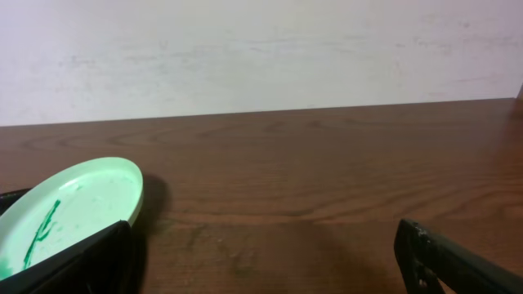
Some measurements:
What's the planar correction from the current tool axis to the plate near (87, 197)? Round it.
left 9 in, down 5 in
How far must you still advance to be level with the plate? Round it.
8 in
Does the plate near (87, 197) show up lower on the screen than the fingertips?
no
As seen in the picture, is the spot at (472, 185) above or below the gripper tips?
above
